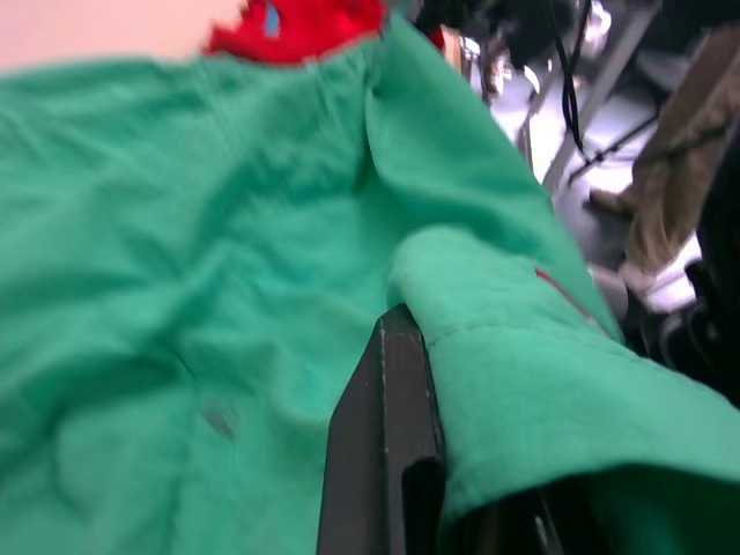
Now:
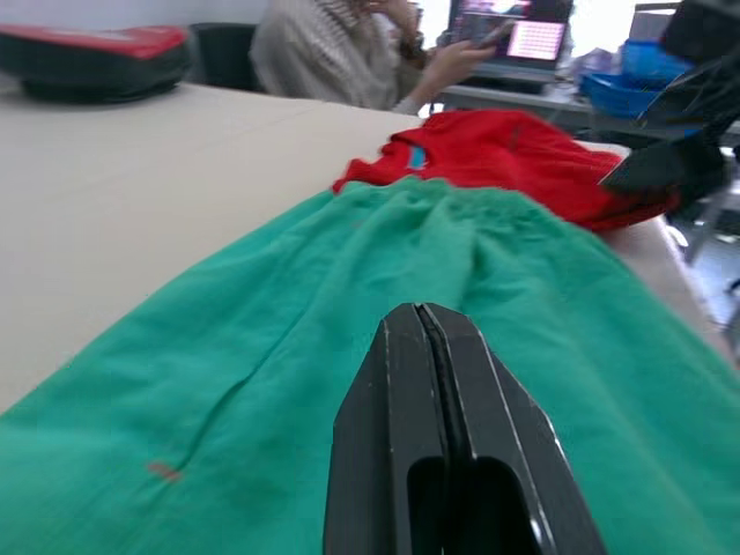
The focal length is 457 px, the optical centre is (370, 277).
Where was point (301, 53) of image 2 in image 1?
out of view
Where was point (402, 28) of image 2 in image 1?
out of view
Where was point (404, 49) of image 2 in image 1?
out of view
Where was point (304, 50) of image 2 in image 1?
out of view
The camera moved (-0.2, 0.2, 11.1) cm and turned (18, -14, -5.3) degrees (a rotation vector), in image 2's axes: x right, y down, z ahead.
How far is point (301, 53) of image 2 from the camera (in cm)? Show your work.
Same point in image 1: out of view, so can't triangulate
Depth ≈ 93.6 cm
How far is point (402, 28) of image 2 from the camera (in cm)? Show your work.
Same point in image 1: out of view, so can't triangulate
Depth ≈ 103.4 cm
